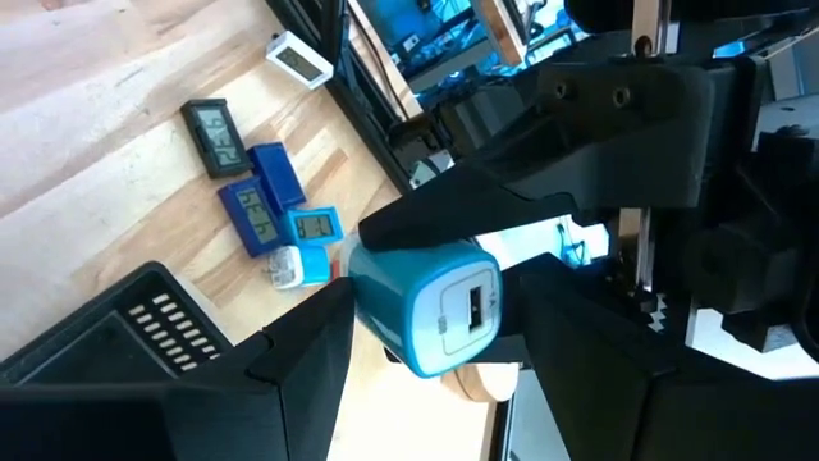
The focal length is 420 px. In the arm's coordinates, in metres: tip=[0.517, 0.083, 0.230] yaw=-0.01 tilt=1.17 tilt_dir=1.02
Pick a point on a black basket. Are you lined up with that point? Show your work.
Black basket: at (141, 334)
Where the gripper would land, going straight down: (446, 299)
Error right in the picture: about 0.004 m
Error up in the picture: about 0.036 m, after correcting for the viewing angle (in raw pixels, the point is below the landing spot)
Picture right, in the arm's axes = (cos(yaw), sin(yaw)) = (cos(-0.01), sin(-0.01)) = (1.000, -0.010)
Picture up, in the arm's axes = (-sin(yaw), cos(yaw)) = (0.010, 1.000)
Move = error right * picture right + error up * picture up = 0.004 * (1.000, -0.010) + 0.036 * (0.010, 1.000) = (0.004, 0.036) m
Target = tip + move = (0.517, 0.083) + (0.004, 0.036) = (0.521, 0.119) m
Distance to move = sqrt(0.004^2 + 0.036^2) = 0.036 m
Lined up (within 0.02 m)? 0.036 >= 0.02, so no
